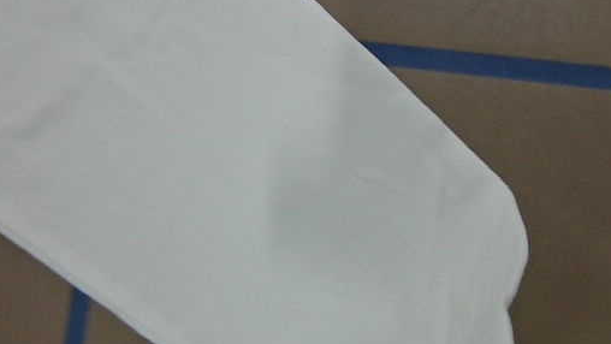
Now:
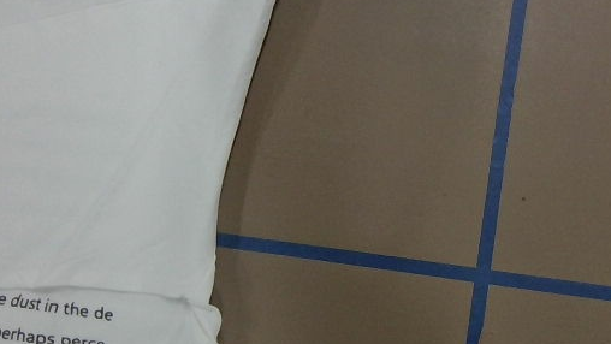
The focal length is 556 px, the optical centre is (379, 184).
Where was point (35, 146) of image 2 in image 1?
out of view
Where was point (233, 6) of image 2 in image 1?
out of view
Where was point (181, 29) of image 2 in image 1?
out of view
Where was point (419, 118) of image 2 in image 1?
out of view
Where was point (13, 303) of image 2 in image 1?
out of view
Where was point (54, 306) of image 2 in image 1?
out of view
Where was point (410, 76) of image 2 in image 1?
out of view
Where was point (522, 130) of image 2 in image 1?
out of view
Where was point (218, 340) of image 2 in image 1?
out of view
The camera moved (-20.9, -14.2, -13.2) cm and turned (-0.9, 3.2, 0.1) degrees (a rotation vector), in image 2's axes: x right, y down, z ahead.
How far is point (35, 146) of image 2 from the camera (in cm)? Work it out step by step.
Same point in image 1: out of view, so can't triangulate
Depth by eye: about 40.0 cm
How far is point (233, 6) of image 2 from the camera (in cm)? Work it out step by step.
Same point in image 1: out of view, so can't triangulate
Depth by eye: about 39.8 cm
